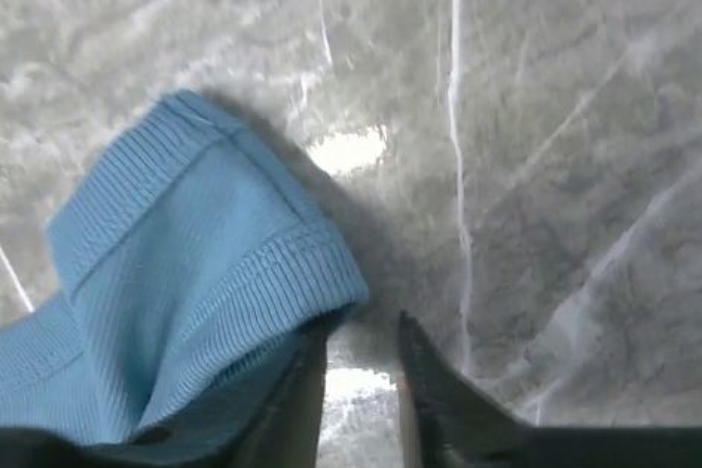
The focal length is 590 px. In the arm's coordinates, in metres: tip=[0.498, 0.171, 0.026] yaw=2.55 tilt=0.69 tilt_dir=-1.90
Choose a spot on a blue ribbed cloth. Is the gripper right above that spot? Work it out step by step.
Blue ribbed cloth: pixel (195, 254)
Going straight down, the gripper lands at: (368, 319)
Offset right in the picture ≈ -0.041 m
Offset up in the picture ≈ 0.020 m
Picture right, in the arm's axes = (cos(yaw), sin(yaw)) = (cos(2.55), sin(2.55)) = (-0.830, 0.558)
Picture up, in the arm's axes = (-sin(yaw), cos(yaw)) = (-0.558, -0.830)
Move = offset right * picture right + offset up * picture up = -0.041 * (-0.830, 0.558) + 0.020 * (-0.558, -0.830) = (0.023, -0.039) m
Target = tip + move = (0.498, 0.171) + (0.023, -0.039) = (0.521, 0.132) m
Length of the move = sqrt(0.023^2 + (-0.039)^2) = 0.045 m
Lined up (within 0.02 m)? 0.045 >= 0.02, so no
